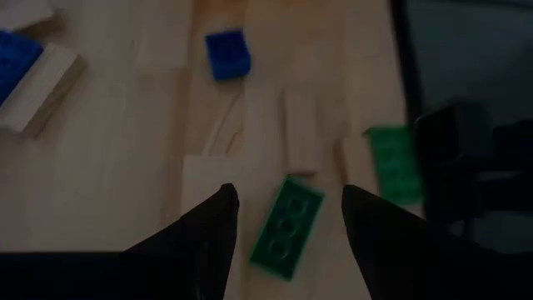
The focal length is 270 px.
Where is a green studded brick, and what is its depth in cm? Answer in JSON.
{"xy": [286, 229], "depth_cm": 18.5}
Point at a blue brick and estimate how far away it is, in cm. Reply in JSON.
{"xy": [226, 54], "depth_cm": 21.6}
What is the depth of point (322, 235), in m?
0.207
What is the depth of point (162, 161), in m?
0.209
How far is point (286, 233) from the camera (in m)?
0.184
